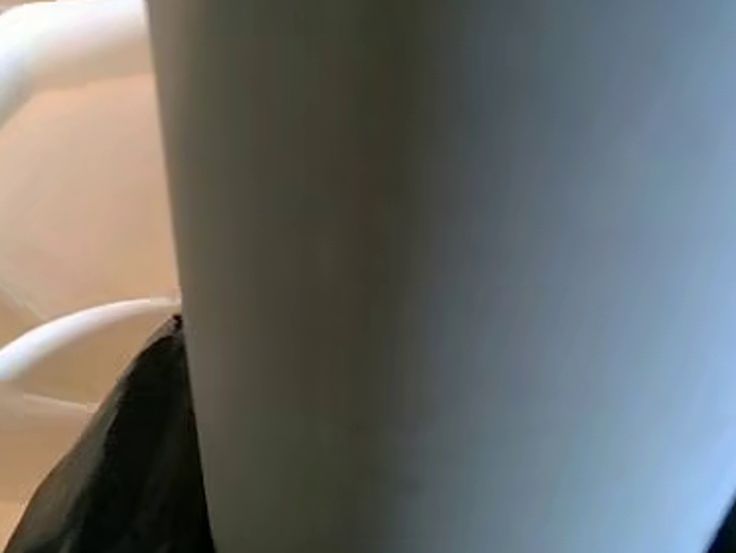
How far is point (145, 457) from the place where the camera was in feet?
0.207

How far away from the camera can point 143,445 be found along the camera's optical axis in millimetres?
64

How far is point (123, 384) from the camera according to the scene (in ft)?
0.236

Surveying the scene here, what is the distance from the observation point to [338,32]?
46mm

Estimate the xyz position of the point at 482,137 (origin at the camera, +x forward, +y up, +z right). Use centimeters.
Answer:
(4.8, 0.8, 0.7)

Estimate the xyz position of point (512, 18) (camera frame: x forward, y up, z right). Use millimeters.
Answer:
(44, 14, 8)

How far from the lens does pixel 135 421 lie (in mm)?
66

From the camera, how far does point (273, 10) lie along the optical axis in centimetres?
4.8

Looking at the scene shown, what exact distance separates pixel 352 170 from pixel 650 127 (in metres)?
0.018

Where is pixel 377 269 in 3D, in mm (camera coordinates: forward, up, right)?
(52, 0, 1)

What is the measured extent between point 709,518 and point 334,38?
1.66 inches

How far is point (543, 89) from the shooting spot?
4.6 cm

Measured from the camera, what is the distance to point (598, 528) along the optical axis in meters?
0.053

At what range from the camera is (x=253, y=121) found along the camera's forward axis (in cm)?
5.1

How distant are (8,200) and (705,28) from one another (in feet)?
0.732
